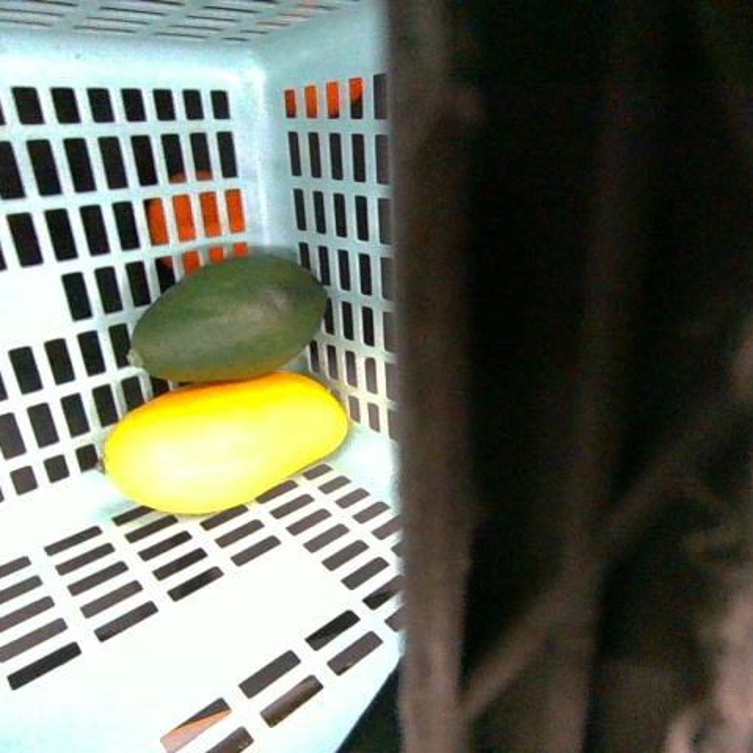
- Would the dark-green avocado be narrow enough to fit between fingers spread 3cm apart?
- No.
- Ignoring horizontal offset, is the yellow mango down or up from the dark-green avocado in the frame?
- Down.
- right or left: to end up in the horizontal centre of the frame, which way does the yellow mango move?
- Right.
